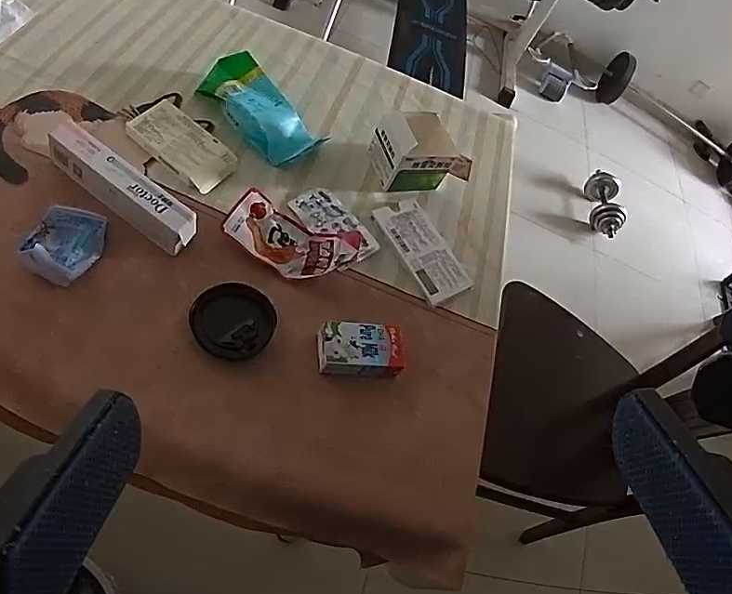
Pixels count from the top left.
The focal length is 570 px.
What is the depth value of the point at (x=647, y=589)? Answer: 1.40 m.
I need to know which is nearer the camera, the point at (x=712, y=46) or the point at (x=124, y=98). Answer: The point at (x=124, y=98).
For the point at (x=698, y=160) and the point at (x=537, y=580), which is farther from the camera? Answer: The point at (x=698, y=160).
How far apart are the point at (x=253, y=117) and the point at (x=124, y=98) in real space, point to point? Answer: 0.19 m.
The point at (x=253, y=117) — depth? Answer: 0.71 m.
